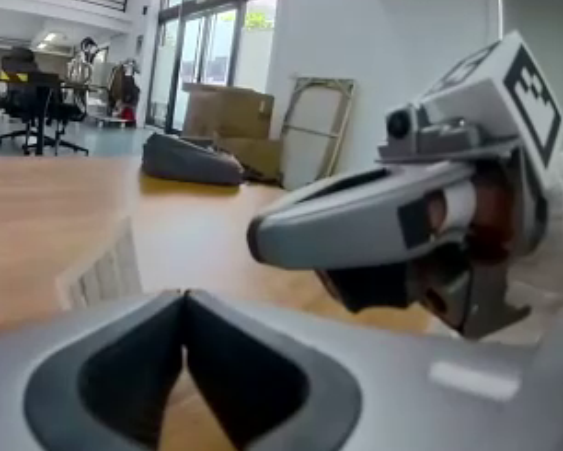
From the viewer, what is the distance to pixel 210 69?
13.085ft

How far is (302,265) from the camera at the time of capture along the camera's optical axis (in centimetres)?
13.1

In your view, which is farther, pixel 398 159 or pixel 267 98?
pixel 267 98

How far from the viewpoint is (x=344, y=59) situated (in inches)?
100.16

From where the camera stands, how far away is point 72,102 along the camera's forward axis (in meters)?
1.805

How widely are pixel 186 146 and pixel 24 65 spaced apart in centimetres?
278.4

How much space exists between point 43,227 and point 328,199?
1.469 feet

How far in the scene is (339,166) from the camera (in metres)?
2.811

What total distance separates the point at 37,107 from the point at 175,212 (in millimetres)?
1646

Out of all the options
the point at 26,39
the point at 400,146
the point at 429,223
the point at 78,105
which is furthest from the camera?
the point at 26,39

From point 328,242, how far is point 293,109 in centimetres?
308.5

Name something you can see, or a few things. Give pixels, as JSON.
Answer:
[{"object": "card stand", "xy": [105, 277]}]

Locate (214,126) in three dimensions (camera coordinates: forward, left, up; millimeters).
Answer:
(2645, 643, 998)

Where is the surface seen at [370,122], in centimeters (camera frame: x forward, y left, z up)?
(256.3, -86.3, 90.1)

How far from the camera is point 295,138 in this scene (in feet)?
9.748

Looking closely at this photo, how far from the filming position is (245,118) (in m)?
2.559

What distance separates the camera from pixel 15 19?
2.723 metres

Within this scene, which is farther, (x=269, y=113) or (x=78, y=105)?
(x=269, y=113)
